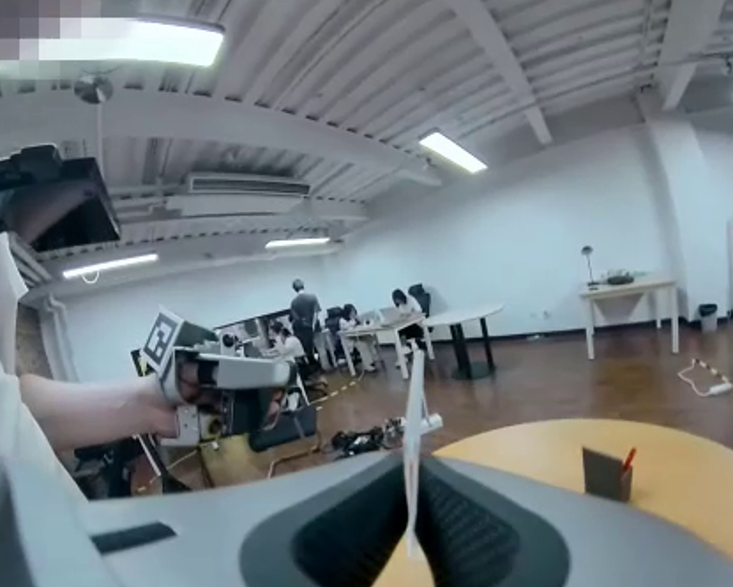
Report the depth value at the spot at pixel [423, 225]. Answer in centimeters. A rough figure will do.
440 cm.
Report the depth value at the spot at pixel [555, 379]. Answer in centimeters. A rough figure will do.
210 cm.
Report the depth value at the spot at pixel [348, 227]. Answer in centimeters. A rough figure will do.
563 cm.
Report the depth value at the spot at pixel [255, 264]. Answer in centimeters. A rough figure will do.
542 cm.
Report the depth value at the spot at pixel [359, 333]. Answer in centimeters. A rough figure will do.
388 cm.
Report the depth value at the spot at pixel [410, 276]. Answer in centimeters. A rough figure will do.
478 cm.
